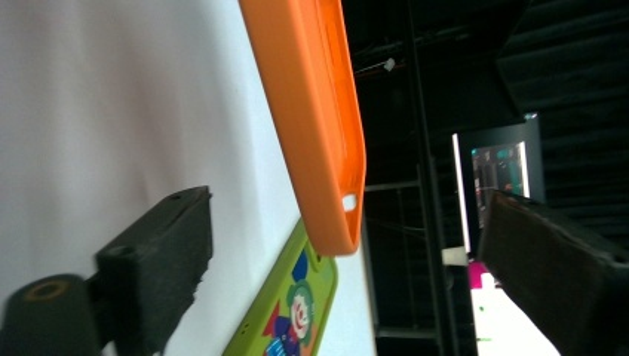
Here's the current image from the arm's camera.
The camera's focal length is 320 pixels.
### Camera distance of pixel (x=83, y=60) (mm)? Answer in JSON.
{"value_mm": 108}

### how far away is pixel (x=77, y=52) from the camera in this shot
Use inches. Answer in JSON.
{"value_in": 4.2}

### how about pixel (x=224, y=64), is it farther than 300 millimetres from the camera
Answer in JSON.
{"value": false}

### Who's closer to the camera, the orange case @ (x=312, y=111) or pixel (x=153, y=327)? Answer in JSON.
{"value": "pixel (x=153, y=327)"}

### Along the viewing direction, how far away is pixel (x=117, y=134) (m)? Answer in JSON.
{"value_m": 0.117}

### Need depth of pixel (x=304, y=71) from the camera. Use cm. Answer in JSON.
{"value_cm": 8.7}

